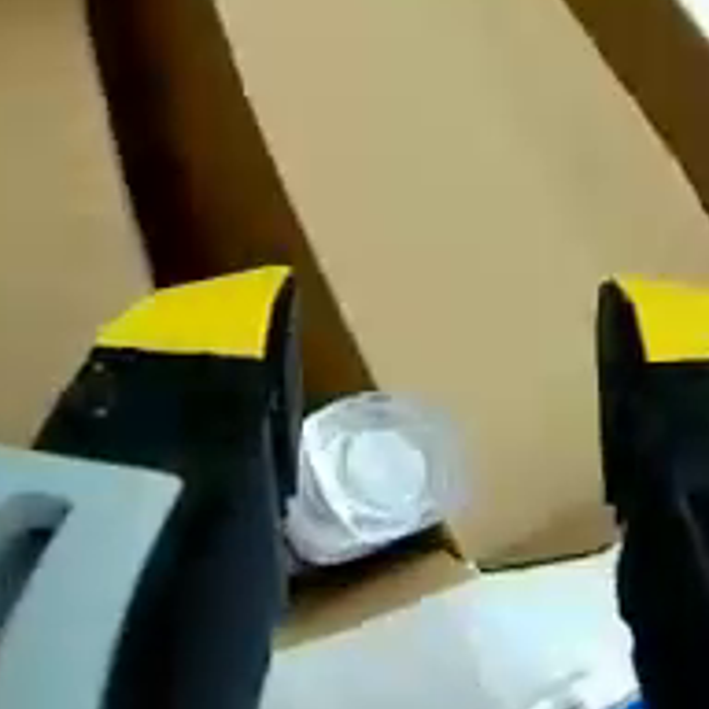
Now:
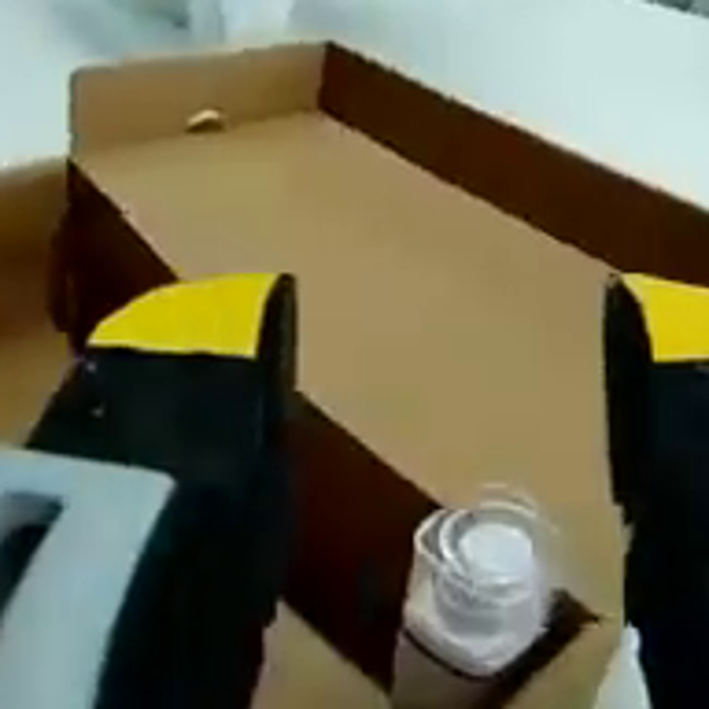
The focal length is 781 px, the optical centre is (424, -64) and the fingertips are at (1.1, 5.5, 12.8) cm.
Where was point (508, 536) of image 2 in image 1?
[402, 455]
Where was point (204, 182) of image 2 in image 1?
out of view
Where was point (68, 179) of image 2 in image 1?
out of view
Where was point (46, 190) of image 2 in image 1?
out of view
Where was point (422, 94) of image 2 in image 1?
out of view
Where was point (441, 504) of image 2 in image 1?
[367, 378]
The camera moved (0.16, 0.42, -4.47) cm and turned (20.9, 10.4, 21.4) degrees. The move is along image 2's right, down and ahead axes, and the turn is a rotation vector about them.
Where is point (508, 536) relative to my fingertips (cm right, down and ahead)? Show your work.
In image 1: (402, 455)
Lens distortion: too large to triangulate
Estimated depth ≈ 14.9 cm
Right of the camera ≈ 2.1 cm
Down from the camera ≈ 14.8 cm
From the fingertips = (right, down, depth) - fingertips = (2.1, 14.8, 14.9) - (1.1, 5.5, 12.8) = (1.0, 9.3, 2.1) cm
Between the fingers? no
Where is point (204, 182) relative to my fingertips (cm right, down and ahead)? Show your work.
In image 1: out of view, so can't triangulate
Estimated depth ≈ 32.0 cm
Right of the camera ≈ -9.6 cm
Down from the camera ≈ 10.8 cm
From the fingertips = (right, down, depth) - fingertips = (-9.6, 10.8, 32.0) - (1.1, 5.5, 12.8) = (-10.7, 5.3, 19.2) cm
Between the fingers? no
